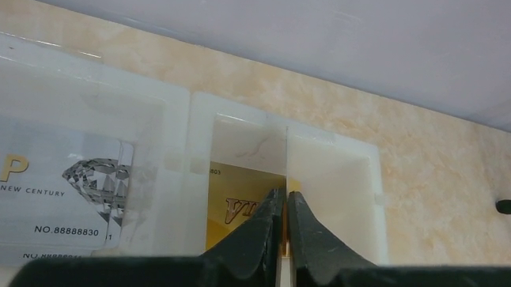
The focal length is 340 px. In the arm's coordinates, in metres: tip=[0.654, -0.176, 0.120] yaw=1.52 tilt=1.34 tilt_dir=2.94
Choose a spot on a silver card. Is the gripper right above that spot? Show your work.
Silver card: at (30, 180)
Going straight down, the gripper lands at: (205, 234)
Gap right in the picture: about -0.094 m
Gap up in the picture: about 0.007 m
Picture right, in the arm's axes = (cos(yaw), sin(yaw)) = (cos(1.52), sin(1.52)) = (0.051, 0.999)
Picture up, in the arm's axes = (-sin(yaw), cos(yaw)) = (-0.999, 0.051)
Move = gap right * picture right + gap up * picture up = -0.094 * (0.051, 0.999) + 0.007 * (-0.999, 0.051) = (-0.012, -0.094) m
New position = tip + move = (0.654, -0.176) + (-0.012, -0.094) = (0.642, -0.270) m
Distance to move = sqrt((-0.012)^2 + (-0.094)^2) = 0.095 m
Lined up (within 0.02 m)? 0.095 >= 0.02, so no
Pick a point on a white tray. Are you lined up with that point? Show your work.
White tray: at (338, 141)
Going straight down, the gripper lands at: (205, 234)
Gap right in the picture: about 0.046 m
Gap up in the picture: about 0.046 m
Picture right, in the arm's axes = (cos(yaw), sin(yaw)) = (cos(1.52), sin(1.52)) = (0.051, 0.999)
Picture up, in the arm's axes = (-sin(yaw), cos(yaw)) = (-0.999, 0.051)
Move = gap right * picture right + gap up * picture up = 0.046 * (0.051, 0.999) + 0.046 * (-0.999, 0.051) = (-0.044, 0.048) m
New position = tip + move = (0.654, -0.176) + (-0.044, 0.048) = (0.610, -0.128) m
Distance to move = sqrt((-0.044)^2 + 0.048^2) = 0.065 m
Lined up (within 0.02 m)? 0.065 >= 0.02, so no
